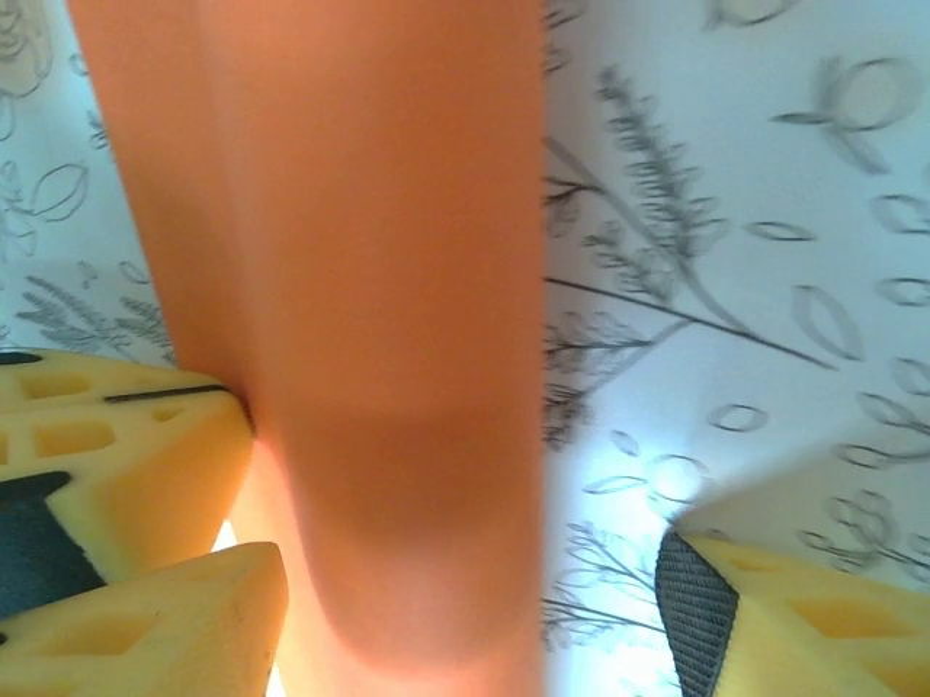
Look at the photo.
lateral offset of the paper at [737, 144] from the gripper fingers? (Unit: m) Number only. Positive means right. 0.030
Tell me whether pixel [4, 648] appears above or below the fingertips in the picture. below
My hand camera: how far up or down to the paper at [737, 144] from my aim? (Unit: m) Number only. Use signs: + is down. -0.066
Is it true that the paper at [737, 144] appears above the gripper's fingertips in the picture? yes
